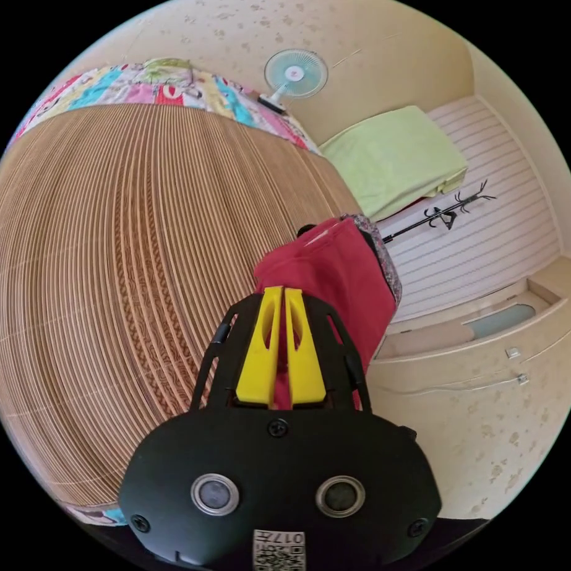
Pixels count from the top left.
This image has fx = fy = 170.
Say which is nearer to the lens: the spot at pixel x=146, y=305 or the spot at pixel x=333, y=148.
the spot at pixel x=146, y=305
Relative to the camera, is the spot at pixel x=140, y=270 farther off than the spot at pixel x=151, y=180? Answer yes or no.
no
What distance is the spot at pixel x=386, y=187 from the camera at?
about 159.1 centimetres
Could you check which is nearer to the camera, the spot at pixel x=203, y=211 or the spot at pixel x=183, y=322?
the spot at pixel x=183, y=322
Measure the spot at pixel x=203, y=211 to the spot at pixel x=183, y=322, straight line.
about 25.4 centimetres
